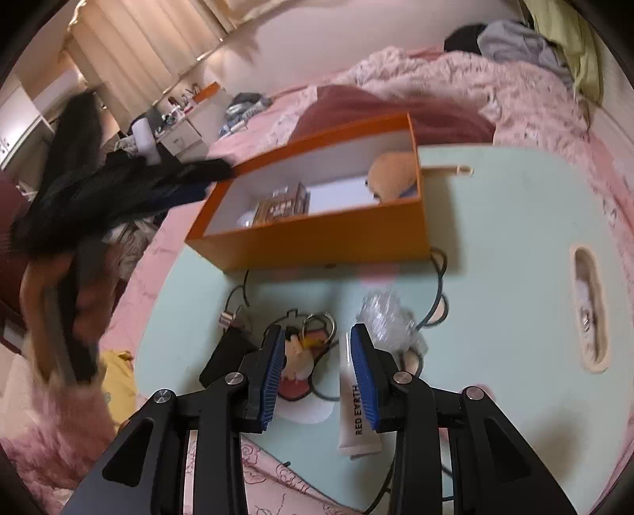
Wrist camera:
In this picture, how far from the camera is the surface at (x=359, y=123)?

Around 21.0 cm

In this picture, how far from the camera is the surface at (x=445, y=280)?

Around 16.6 cm

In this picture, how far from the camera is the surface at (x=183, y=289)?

Around 32.8 cm

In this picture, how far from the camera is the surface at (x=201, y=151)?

Around 129.6 cm

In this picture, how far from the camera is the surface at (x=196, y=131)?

Around 116.1 cm

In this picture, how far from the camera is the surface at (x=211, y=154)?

Around 118.1 cm

